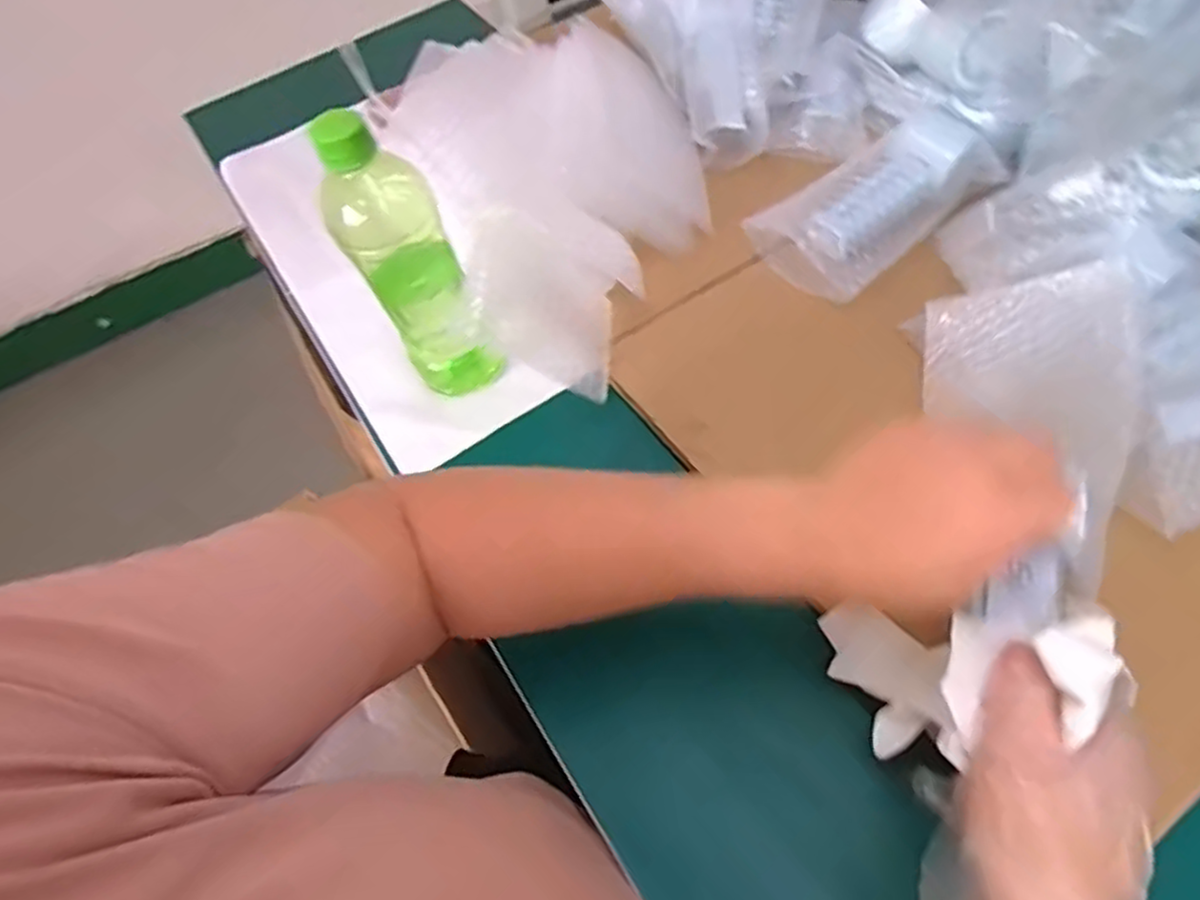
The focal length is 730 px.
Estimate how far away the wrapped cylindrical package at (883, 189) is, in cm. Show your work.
Endpoints: (777, 274), (1013, 124)
True size ≈ 22.5 cm
Size in the image = √((1013 − 777)² + (274 − 124)²) = 280 px
Distance = focal length × true size / size in the image = 730 × 22.5 / 280 = 58.7 cm
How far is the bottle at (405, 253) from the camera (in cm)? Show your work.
Endpoints: (328, 110), (469, 393)
True size ≈ 20.4 cm
Size in the image = √((469 − 328)² + (393 − 110)²) = 316 px
Distance = focal length × true size / size in the image = 730 × 20.4 / 316 = 47.1 cm
